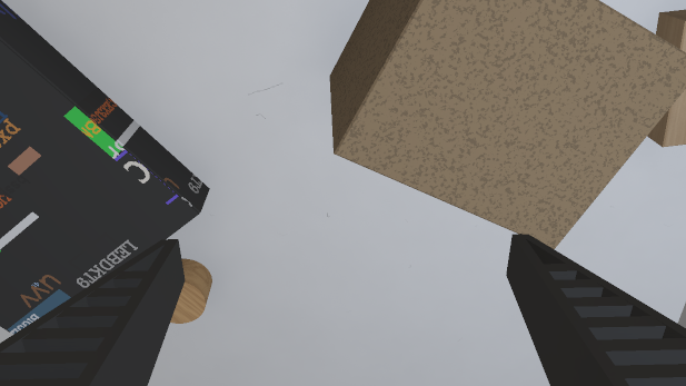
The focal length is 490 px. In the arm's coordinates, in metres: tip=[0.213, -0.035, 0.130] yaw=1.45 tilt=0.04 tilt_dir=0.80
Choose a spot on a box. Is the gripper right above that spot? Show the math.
Box: at (497, 81)
Where the gripper would land: (332, 57)
Gap right in the image ~ 0.059 m
Gap up in the image ~ 0.018 m, after correcting for the viewing angle (in raw pixels, the point is below the landing spot)
Image right, in the arm's axes = (cos(yaw), sin(yaw)) = (cos(1.45), sin(1.45)) = (0.121, 0.993)
Image up, in the arm's axes = (-sin(yaw), cos(yaw)) = (-0.993, 0.121)
Move = gap right * image right + gap up * image up = 0.059 * (0.121, 0.993) + 0.018 * (-0.993, 0.121) = (-0.011, 0.061) m
New position = tip + move = (0.213, -0.035) + (-0.011, 0.061) = (0.202, 0.026) m
Length of the move = sqrt((-0.011)**2 + 0.061**2) = 0.062 m
Lined up (within 0.02 m)? 0.062 >= 0.02, so no
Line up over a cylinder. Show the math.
Cylinder: at (192, 293)
Where the gripper would land: (332, 57)
Gap right in the image ~ -0.090 m
Gap up in the image ~ -0.145 m
Image right, in the arm's axes = (cos(yaw), sin(yaw)) = (cos(1.45), sin(1.45)) = (0.121, 0.993)
Image up, in the arm's axes = (-sin(yaw), cos(yaw)) = (-0.993, 0.121)
Move = gap right * image right + gap up * image up = -0.090 * (0.121, 0.993) + (-0.145) * (-0.993, 0.121) = (0.133, -0.107) m
New position = tip + move = (0.213, -0.035) + (0.133, -0.107) = (0.346, -0.142) m
Length of the move = sqrt(0.133**2 + (-0.107)**2) = 0.171 m
Already lined up (within 0.02 m)? 0.171 >= 0.02, so no
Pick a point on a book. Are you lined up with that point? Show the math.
Book: at (5, 147)
Where the gripper would land: (332, 57)
Gap right in the image ~ -0.172 m
Gap up in the image ~ -0.038 m
Image right, in the arm's axes = (cos(yaw), sin(yaw)) = (cos(1.45), sin(1.45)) = (0.121, 0.993)
Image up, in the arm's axes = (-sin(yaw), cos(yaw)) = (-0.993, 0.121)
Move = gap right * image right + gap up * image up = -0.172 * (0.121, 0.993) + (-0.038) * (-0.993, 0.121) = (0.017, -0.175) m
New position = tip + move = (0.213, -0.035) + (0.017, -0.175) = (0.230, -0.210) m
Length of the move = sqrt(0.017**2 + (-0.175)**2) = 0.176 m
Lined up (within 0.02 m)? 0.176 >= 0.02, so no
